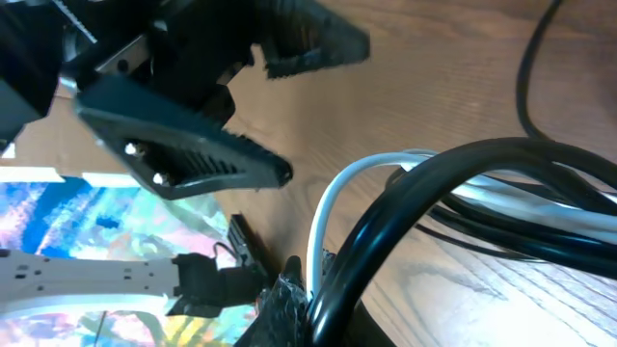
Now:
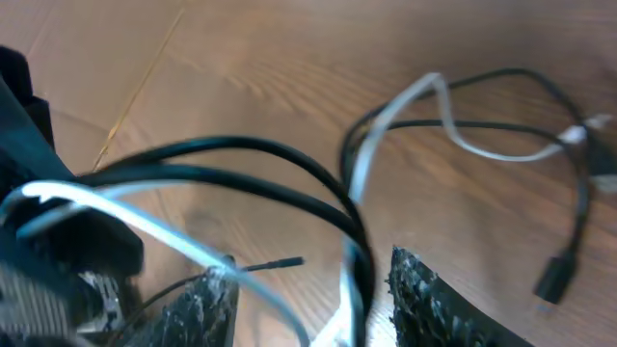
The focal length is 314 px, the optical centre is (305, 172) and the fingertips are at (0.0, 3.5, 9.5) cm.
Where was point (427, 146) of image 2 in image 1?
[473, 6]
